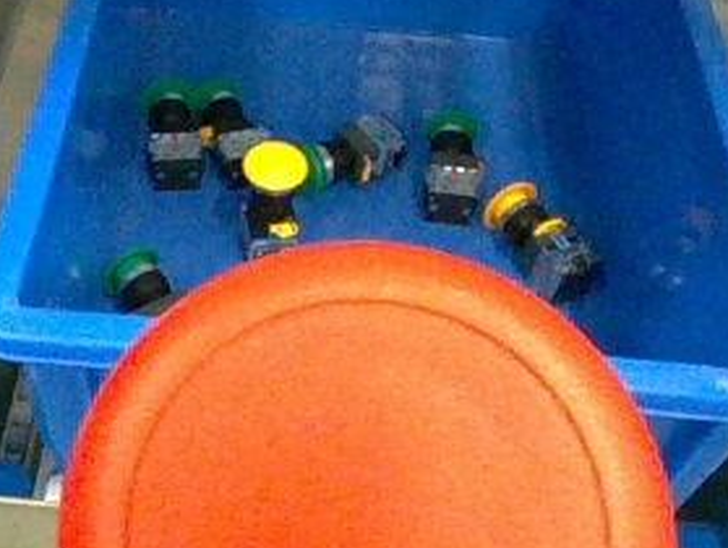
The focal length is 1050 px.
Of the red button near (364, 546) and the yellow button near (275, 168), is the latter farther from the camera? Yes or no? yes
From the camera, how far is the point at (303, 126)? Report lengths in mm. 732 mm
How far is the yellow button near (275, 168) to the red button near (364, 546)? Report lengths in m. 0.592 m
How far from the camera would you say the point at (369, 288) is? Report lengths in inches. 2.6 in
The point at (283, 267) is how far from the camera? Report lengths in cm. 6.8 cm
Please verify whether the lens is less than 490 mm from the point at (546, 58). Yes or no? no
